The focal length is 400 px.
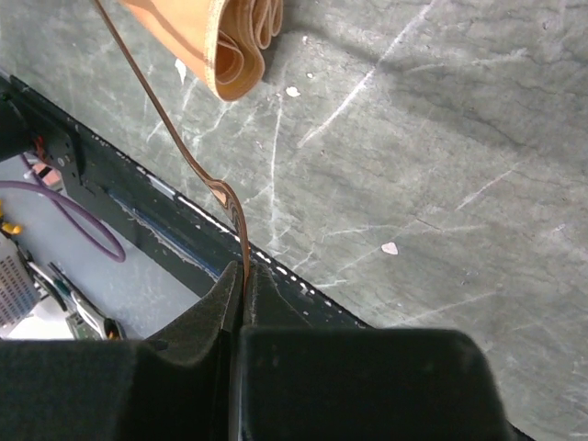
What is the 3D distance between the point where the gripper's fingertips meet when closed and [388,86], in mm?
110

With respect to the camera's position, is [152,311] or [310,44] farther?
[152,311]

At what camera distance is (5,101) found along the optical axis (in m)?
0.399

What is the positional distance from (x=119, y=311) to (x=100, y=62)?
1.368 ft

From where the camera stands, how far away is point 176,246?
380 mm

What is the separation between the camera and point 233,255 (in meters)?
0.337

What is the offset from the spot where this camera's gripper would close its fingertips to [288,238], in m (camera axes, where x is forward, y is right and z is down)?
(0.141, 0.012, -0.005)

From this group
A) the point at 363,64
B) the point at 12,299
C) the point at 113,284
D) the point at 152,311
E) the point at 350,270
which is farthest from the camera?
the point at 12,299

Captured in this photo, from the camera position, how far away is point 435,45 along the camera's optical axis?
0.562ft

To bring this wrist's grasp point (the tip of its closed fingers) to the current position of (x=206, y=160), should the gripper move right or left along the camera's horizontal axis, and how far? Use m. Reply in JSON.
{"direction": "left", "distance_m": 0.050}

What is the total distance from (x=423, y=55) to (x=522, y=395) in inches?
8.03

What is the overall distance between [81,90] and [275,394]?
38.8cm

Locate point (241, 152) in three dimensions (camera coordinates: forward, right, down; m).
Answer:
(0.270, -0.036, -0.046)

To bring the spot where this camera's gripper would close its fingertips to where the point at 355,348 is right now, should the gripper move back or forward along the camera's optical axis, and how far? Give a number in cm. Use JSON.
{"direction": "back", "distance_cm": 11.5}

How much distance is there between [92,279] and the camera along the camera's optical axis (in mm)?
594

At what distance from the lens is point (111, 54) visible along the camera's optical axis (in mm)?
293

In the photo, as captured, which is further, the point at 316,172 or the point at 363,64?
the point at 316,172

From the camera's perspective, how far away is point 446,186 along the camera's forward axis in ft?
0.662

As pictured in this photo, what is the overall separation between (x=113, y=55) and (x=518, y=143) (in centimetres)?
27.6

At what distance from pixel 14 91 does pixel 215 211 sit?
0.927 feet

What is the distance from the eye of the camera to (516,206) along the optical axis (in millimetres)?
188

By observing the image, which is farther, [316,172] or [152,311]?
[152,311]

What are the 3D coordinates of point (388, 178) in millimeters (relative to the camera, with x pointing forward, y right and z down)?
(218, 50, -22)

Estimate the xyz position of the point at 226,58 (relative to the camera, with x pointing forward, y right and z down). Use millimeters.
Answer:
(205, -36, -85)

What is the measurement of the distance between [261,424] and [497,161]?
183mm

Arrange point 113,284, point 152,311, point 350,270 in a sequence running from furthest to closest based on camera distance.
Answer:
point 113,284
point 152,311
point 350,270

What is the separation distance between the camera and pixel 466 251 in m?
0.214
